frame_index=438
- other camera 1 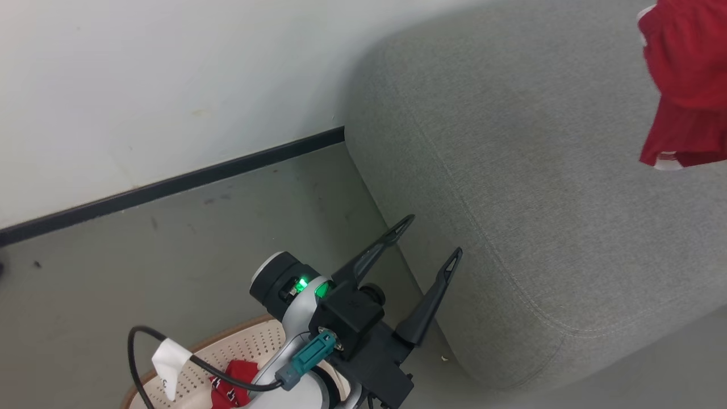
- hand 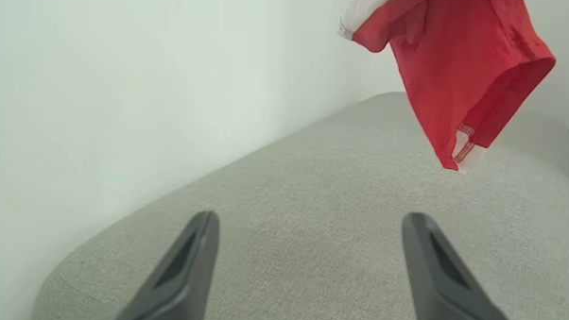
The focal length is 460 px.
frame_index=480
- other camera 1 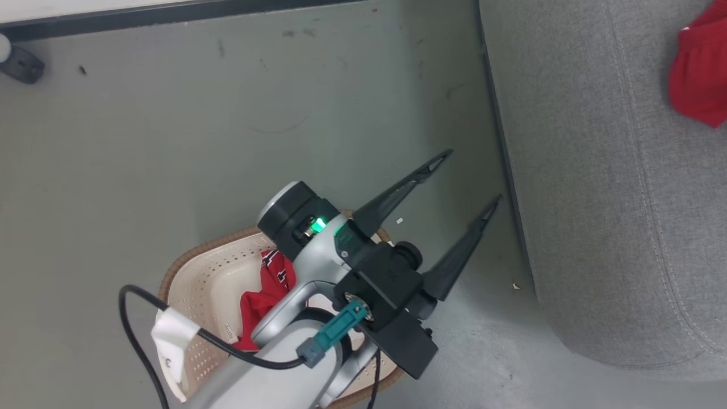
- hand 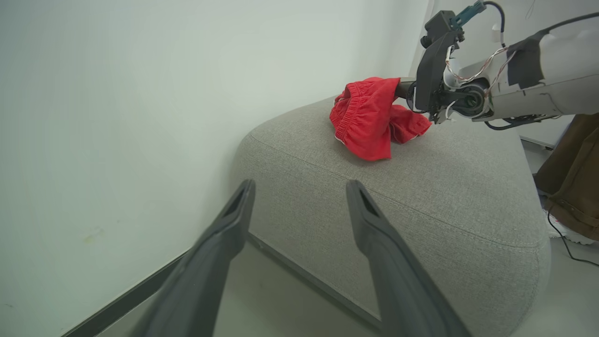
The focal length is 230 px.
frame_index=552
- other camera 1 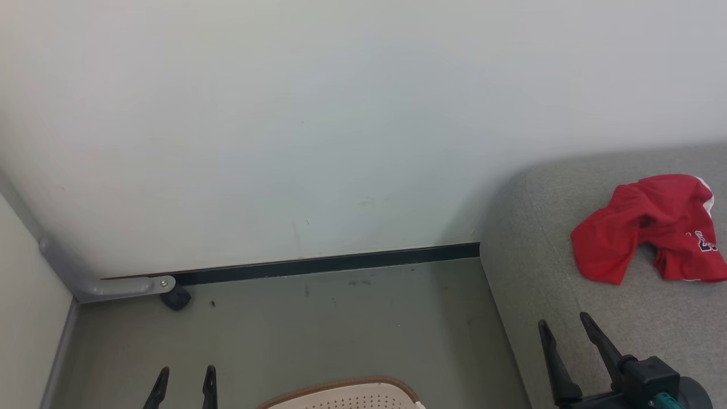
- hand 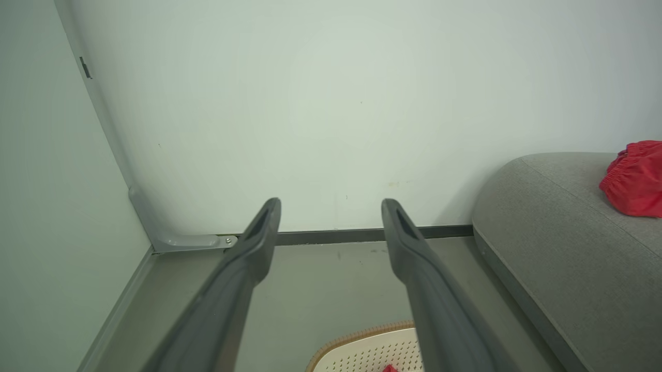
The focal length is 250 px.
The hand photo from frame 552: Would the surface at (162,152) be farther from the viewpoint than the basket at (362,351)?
yes
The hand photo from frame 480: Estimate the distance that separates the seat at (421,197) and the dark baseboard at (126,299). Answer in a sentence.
It comes to 22.4 in.
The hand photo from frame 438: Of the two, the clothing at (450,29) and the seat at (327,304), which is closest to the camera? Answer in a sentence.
I'd say the clothing.
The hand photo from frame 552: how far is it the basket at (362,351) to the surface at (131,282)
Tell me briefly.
Around 20.0 in.
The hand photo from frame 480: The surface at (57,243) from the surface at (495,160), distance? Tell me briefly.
About 27.9 in.
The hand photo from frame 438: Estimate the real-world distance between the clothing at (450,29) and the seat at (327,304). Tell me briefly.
Looks like 9.7 in.
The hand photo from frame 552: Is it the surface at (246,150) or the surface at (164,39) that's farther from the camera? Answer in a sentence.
The surface at (246,150) sits farther back.
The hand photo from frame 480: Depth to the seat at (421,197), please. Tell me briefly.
12.7 in from the camera.
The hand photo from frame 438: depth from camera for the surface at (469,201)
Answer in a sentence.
Its depth is about 22.7 in.
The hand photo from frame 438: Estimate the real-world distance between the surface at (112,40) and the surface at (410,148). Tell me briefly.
~18.2 in
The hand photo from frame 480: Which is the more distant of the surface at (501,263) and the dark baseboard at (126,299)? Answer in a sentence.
The more distant is the dark baseboard at (126,299).
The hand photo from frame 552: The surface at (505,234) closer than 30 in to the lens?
yes
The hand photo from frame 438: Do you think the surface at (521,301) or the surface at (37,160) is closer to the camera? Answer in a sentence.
The closer one is the surface at (521,301).
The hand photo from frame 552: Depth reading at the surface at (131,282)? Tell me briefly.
Maybe 20.9 in.
